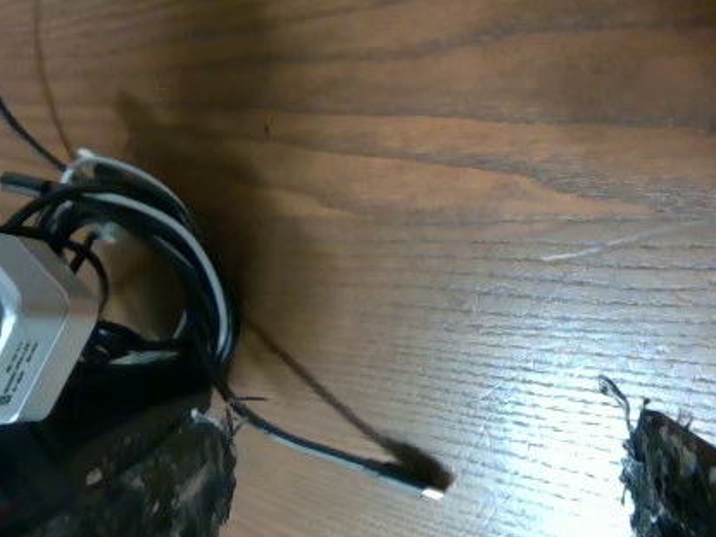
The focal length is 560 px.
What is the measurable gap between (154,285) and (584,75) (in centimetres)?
22.2

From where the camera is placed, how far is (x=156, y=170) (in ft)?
0.885

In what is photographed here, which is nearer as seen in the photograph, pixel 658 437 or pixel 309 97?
pixel 658 437

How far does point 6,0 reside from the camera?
318mm

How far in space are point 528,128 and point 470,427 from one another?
103mm

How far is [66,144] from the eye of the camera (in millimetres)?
311

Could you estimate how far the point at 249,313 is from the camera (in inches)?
9.85

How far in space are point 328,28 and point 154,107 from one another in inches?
4.11

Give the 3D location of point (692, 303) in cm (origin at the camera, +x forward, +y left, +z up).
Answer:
(14.3, -9.1, -0.9)

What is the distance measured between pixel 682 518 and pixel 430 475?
150 mm

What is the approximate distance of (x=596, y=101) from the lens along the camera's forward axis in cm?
14.9

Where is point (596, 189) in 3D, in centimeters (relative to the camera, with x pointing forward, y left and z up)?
(15.3, -6.8, 2.3)

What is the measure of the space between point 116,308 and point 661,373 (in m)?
0.269

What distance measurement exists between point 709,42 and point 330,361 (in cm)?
16.6

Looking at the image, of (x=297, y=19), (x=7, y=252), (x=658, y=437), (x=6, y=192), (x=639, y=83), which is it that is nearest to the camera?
(x=658, y=437)

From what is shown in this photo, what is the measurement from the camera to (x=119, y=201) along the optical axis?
0.231m

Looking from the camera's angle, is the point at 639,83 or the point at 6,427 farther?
the point at 6,427

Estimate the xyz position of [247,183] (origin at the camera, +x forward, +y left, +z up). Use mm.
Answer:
(236, 45, 35)

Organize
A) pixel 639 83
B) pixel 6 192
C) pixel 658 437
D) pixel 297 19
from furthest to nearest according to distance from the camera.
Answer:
1. pixel 6 192
2. pixel 297 19
3. pixel 639 83
4. pixel 658 437

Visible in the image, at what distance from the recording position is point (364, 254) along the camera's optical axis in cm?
20.6

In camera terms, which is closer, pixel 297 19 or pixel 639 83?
pixel 639 83

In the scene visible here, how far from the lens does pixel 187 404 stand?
24.1 centimetres

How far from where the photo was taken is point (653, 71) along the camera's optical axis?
0.457ft
